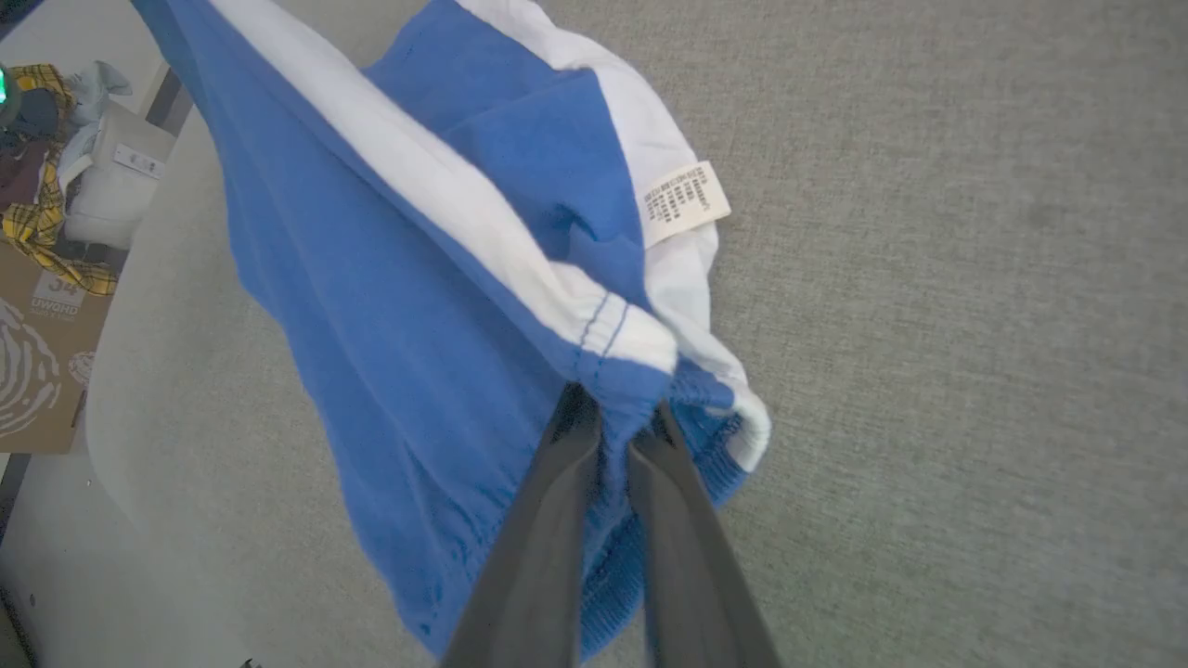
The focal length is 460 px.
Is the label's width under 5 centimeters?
Yep.
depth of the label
14.5 centimeters.
